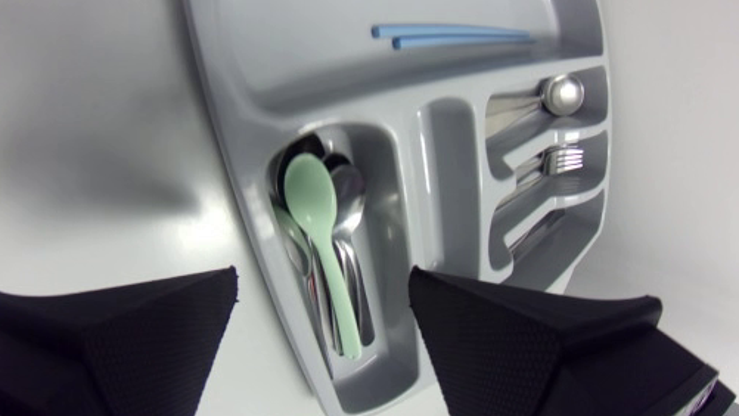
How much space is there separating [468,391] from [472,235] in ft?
0.419

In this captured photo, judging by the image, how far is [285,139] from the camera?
12.0 centimetres

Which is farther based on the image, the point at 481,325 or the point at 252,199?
the point at 252,199

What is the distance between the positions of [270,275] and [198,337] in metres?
0.056

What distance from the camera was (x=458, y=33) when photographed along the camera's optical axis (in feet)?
0.646

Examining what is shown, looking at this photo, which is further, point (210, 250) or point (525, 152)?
point (525, 152)

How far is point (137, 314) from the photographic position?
0.051 meters

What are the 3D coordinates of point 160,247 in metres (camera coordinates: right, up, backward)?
(-0.096, -0.020, -0.133)

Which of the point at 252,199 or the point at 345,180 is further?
the point at 345,180

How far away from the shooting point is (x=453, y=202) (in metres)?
0.196

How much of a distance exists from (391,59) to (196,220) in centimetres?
13.4

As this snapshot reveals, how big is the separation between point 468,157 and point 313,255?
0.096m

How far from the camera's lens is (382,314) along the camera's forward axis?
0.698 feet

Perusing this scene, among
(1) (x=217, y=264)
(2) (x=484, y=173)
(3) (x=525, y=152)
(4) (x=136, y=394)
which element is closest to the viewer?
(4) (x=136, y=394)

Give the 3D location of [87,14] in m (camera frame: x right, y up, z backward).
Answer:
(-0.117, 0.082, -0.086)

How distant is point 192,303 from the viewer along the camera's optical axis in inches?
3.01

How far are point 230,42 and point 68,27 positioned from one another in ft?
0.257

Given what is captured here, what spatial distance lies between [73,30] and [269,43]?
9.4 cm

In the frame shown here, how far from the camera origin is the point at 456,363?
8.3cm

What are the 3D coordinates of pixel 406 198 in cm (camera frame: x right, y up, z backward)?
(1.7, 0.4, -15.5)

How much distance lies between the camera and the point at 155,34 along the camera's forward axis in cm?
10.8

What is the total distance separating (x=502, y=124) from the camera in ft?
0.804

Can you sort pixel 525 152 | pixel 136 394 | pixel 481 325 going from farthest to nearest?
pixel 525 152 → pixel 481 325 → pixel 136 394
